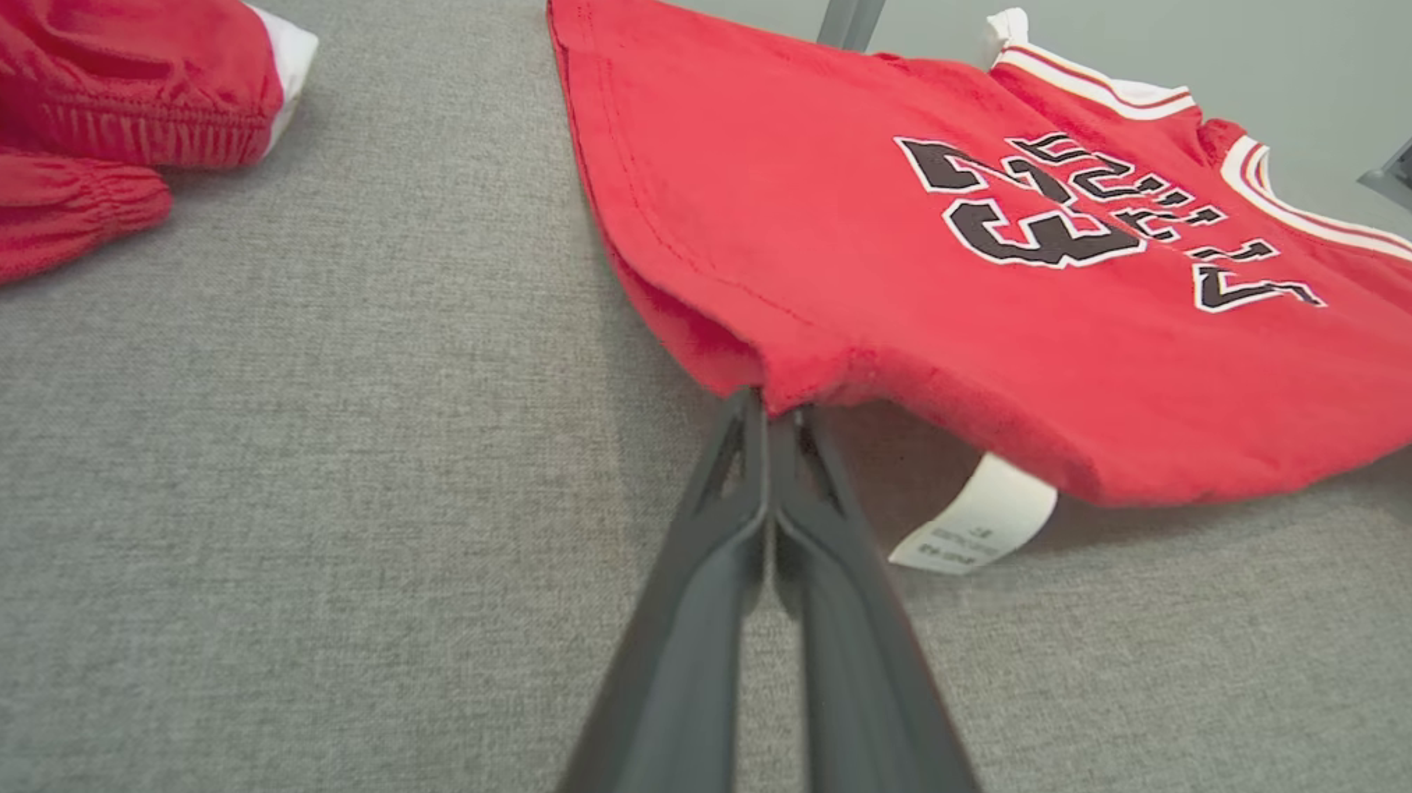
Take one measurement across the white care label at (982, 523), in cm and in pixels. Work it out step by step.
Physical size ≈ 2.9 cm
Edge pixels: (936, 571), (1028, 476)
Apparent size = √((1028 − 936)² + (571 − 476)²) = 132 px
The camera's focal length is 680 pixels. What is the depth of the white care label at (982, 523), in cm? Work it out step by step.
Distance = focal length × physical size ÷ apparent size = 680 × 2.9 ÷ 132 = 14.9 cm
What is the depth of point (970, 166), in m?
0.306
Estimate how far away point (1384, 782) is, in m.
0.173
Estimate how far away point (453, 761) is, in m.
0.122
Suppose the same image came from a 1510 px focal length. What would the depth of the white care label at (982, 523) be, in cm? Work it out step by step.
Distance = focal length × physical size ÷ apparent size = 1510 × 2.9 ÷ 132 = 33.2 cm
